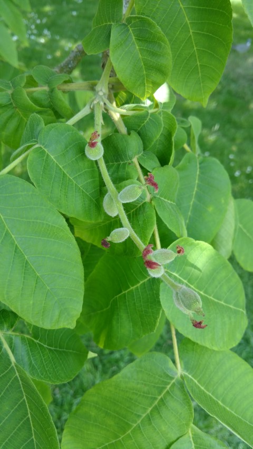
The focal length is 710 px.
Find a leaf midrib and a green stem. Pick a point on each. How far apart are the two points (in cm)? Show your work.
Leaf midrib: at (142, 417), depth ≈ 36.1 cm
Green stem: at (118, 205), depth ≈ 33.1 cm
Difference in the image plane ≈ 10.8 cm
Depth difference = 36.1 - 33.1 = 3.0 cm
Total distance = √(difference in the image plane² + depth difference²) = √(10.8² + 3.0²) = 11.2 cm
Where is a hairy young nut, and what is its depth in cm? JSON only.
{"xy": [187, 300], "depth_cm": 30.3}
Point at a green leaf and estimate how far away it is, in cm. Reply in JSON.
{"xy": [132, 408], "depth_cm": 36.3}
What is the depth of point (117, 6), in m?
0.36
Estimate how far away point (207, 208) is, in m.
0.42
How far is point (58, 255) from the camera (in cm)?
32.8
